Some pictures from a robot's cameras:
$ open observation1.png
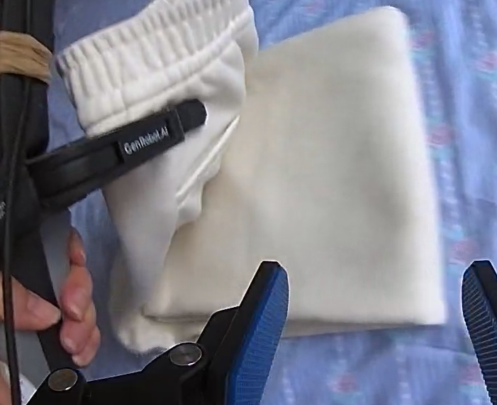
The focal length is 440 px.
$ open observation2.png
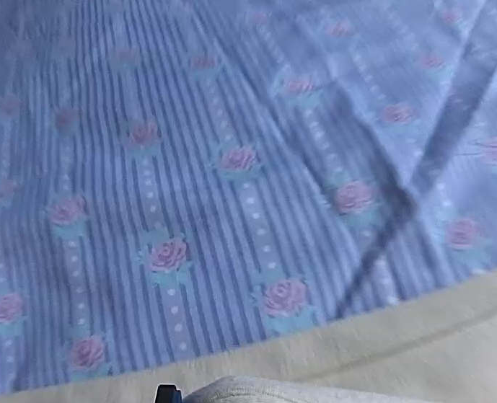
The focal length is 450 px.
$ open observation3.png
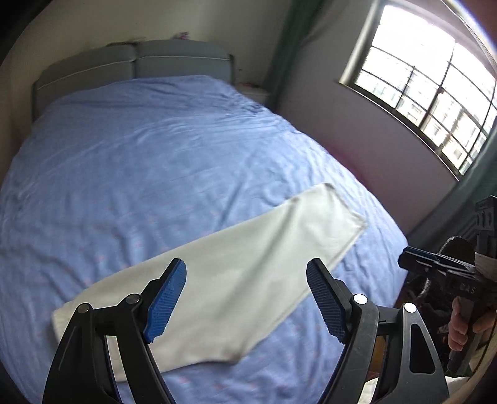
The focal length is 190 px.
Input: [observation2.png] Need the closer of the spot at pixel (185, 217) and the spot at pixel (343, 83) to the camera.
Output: The spot at pixel (185, 217).
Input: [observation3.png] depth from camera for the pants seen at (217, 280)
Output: ~38.2 centimetres.
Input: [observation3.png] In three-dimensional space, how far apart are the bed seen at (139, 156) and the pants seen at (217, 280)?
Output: ~48.7 centimetres.
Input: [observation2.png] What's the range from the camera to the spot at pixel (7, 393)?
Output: ~20.1 centimetres.
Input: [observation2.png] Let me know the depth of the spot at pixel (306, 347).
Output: ~19.3 centimetres.
